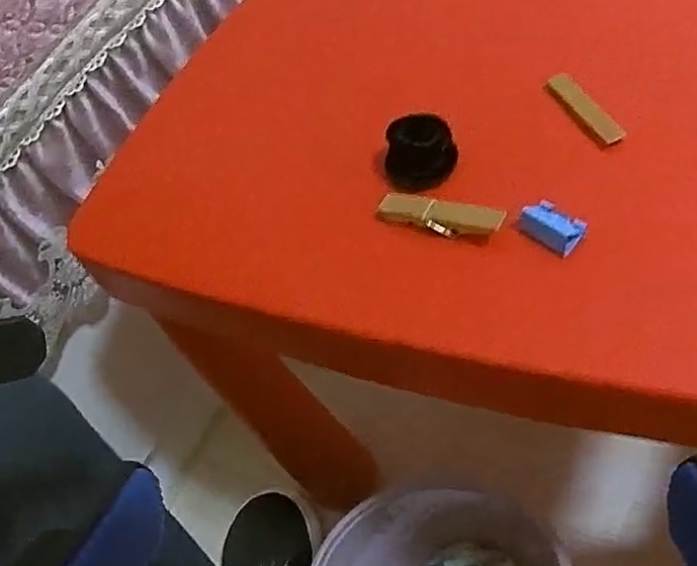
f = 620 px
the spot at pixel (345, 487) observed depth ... 68.0 centimeters.
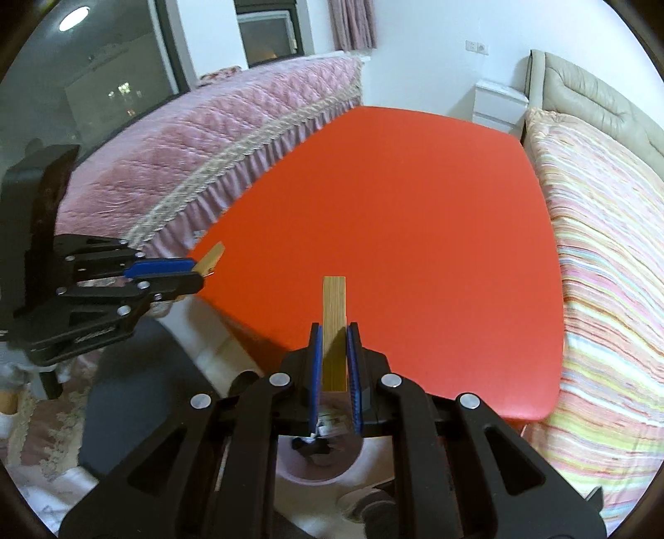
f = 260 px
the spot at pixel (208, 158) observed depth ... 42.7 centimeters.
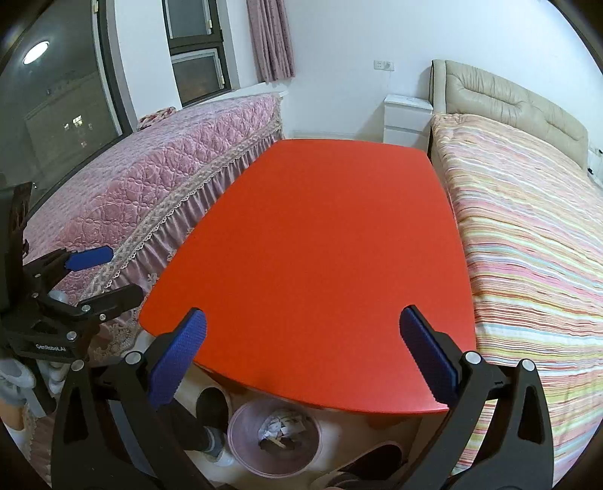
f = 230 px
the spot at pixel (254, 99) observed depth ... 68.3 centimeters.
